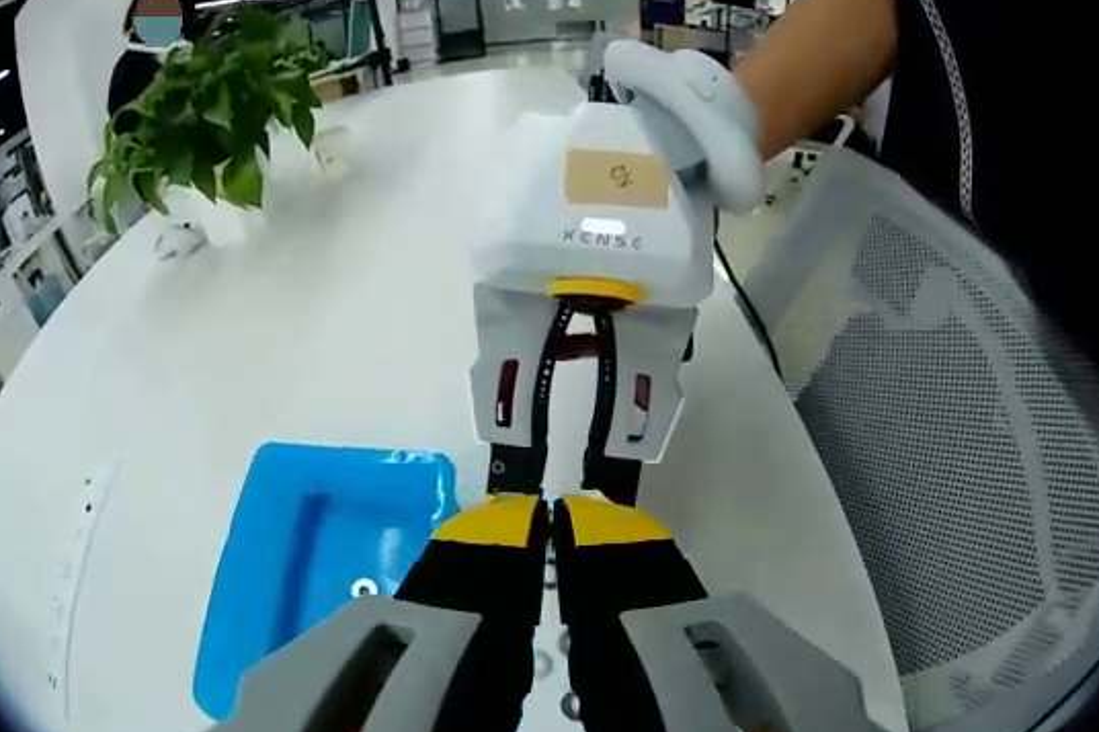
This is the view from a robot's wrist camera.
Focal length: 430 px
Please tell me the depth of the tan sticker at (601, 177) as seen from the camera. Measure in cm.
roughly 10.5 cm
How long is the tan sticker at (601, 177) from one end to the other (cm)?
roughly 2.6 cm
